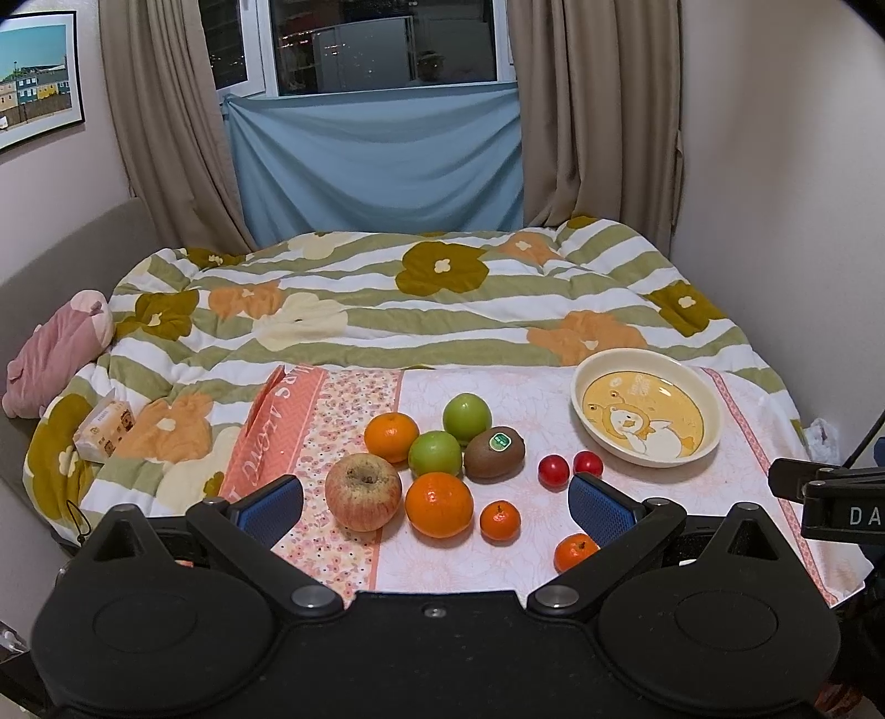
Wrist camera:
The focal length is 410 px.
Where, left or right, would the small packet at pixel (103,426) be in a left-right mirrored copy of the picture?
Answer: right
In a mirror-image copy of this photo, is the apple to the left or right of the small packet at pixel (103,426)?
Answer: left
